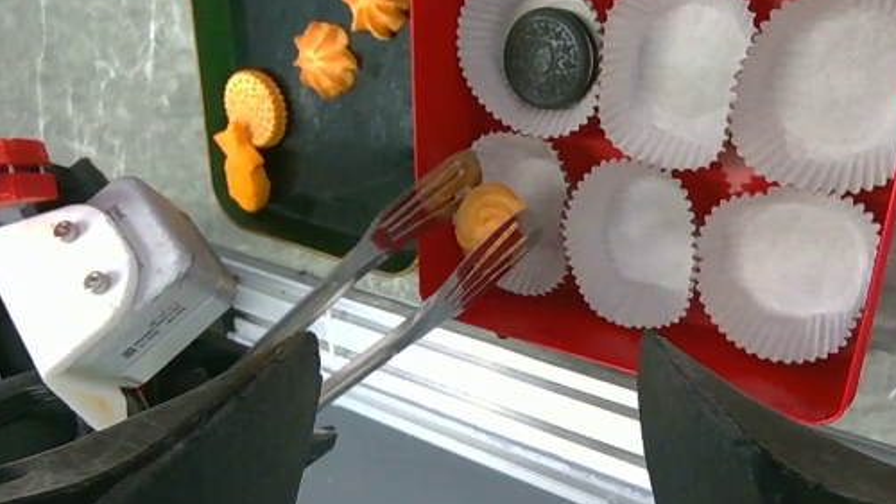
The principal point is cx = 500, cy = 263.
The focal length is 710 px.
(1) Compute the offset of the black cookie from the fingertips (where they meet when closed) in the camera frame, x right, y down, z forward, in millimetres.
Solution: (29, -118, 175)
